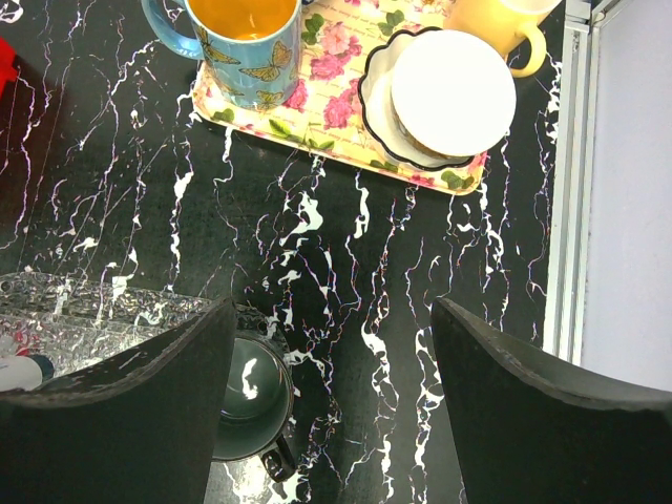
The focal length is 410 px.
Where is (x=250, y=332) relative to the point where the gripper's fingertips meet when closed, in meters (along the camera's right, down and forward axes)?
(-0.081, 0.051, 0.232)

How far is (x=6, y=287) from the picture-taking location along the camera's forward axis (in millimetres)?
365

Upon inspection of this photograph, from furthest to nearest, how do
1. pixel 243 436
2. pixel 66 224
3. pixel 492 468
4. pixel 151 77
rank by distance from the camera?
pixel 151 77, pixel 66 224, pixel 243 436, pixel 492 468

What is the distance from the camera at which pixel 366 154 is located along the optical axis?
41.8 centimetres

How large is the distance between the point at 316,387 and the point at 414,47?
12.61 inches

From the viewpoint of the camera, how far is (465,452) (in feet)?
0.369

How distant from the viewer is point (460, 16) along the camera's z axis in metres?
0.393

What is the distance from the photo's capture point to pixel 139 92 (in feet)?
1.311

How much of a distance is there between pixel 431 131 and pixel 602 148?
26.3cm

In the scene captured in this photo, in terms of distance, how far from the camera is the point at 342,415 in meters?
0.391

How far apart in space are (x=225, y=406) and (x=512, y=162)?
1.253ft

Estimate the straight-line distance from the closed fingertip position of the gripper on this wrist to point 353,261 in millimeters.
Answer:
260

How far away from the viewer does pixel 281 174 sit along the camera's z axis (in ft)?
1.342

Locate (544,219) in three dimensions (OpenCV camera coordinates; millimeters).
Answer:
(220, -39, 440)

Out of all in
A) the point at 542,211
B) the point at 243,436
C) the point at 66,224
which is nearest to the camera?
the point at 243,436

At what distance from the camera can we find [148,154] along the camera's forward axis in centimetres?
39.4

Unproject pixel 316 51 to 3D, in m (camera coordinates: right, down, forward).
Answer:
(-0.024, -0.211, 0.422)

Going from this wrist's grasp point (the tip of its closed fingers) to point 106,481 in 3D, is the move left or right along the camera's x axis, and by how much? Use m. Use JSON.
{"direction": "left", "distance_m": 0.037}

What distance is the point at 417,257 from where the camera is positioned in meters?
0.417

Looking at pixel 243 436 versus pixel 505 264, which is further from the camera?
pixel 505 264

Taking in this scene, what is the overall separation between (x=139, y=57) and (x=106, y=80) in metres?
0.039

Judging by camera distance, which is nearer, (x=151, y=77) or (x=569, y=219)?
(x=151, y=77)

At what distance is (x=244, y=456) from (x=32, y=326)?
0.769 feet

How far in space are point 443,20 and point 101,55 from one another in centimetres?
35.4

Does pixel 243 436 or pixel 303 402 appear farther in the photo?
pixel 303 402

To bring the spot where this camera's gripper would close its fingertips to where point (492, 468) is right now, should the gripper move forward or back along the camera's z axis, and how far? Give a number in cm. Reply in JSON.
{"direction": "back", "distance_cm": 5.7}

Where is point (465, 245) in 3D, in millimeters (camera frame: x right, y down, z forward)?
(130, -12, 426)
